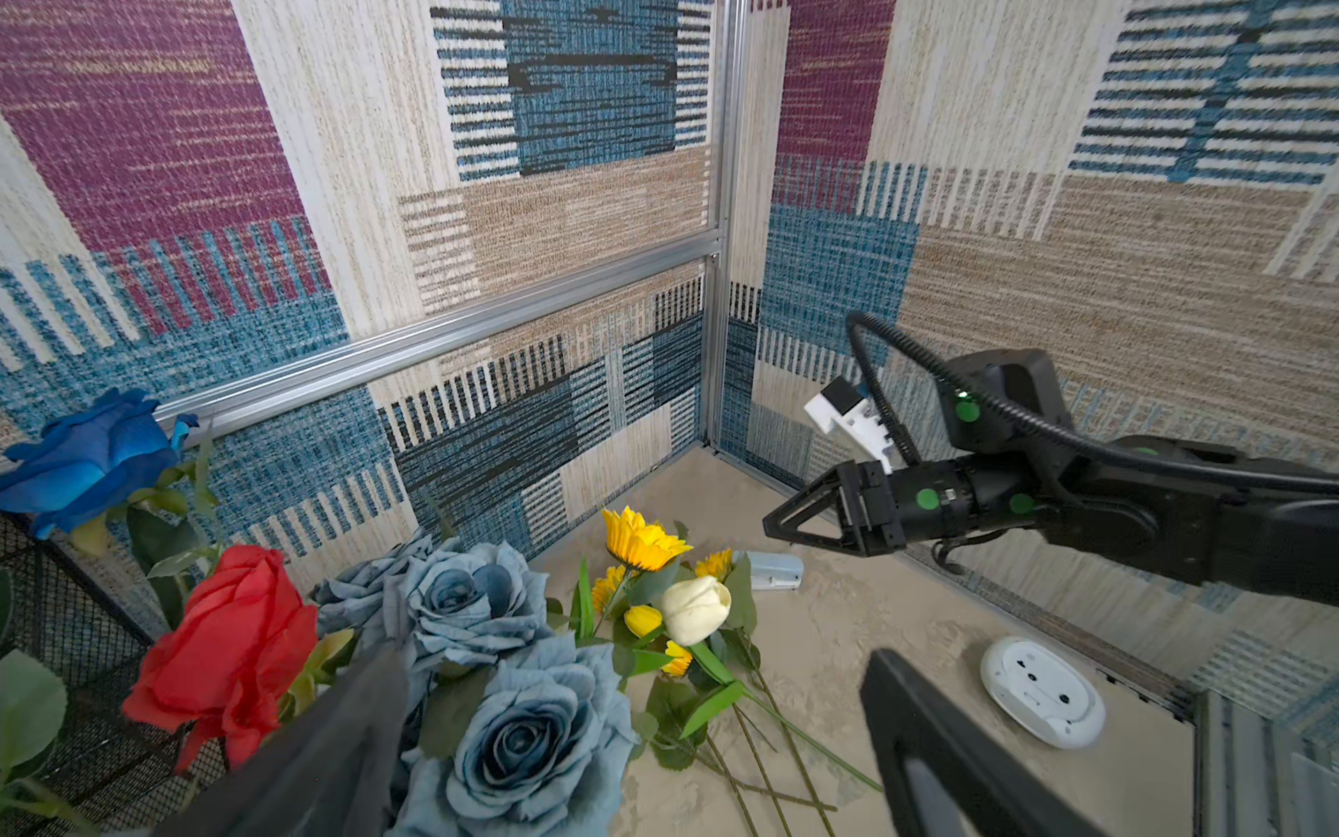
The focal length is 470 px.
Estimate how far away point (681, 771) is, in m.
0.492
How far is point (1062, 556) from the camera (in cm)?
60.7
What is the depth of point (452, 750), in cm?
18.5
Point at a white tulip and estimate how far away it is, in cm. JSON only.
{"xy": [694, 602], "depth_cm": 29.2}
